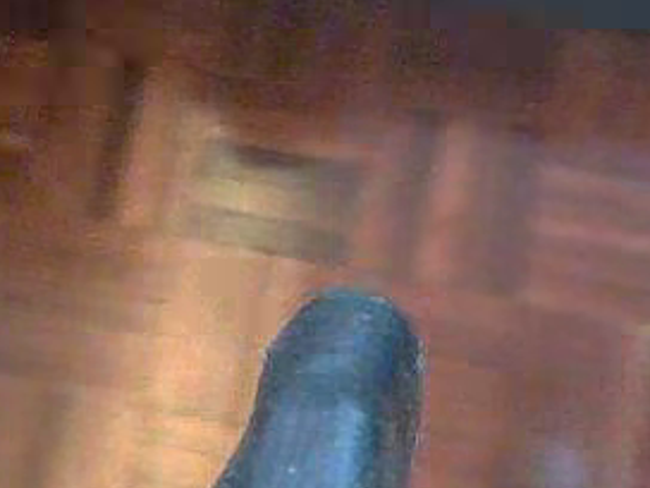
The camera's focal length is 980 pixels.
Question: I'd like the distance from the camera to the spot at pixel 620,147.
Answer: I'd estimate 0.664 m.

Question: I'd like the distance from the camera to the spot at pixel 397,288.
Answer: I'd estimate 0.674 m.

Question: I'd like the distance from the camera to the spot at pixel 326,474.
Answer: I'd estimate 0.066 m.

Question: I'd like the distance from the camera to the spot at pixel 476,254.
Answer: I'd estimate 0.670 m.

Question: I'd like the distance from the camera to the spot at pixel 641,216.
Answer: I'd estimate 0.658 m.

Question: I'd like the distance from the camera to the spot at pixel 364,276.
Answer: I'd estimate 0.679 m.

